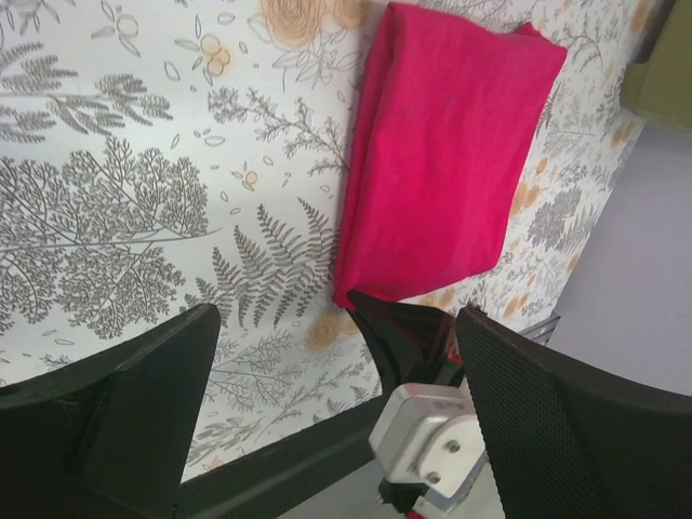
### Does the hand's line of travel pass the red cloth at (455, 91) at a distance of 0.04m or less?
No

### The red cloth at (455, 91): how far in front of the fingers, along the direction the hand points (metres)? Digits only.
0.196

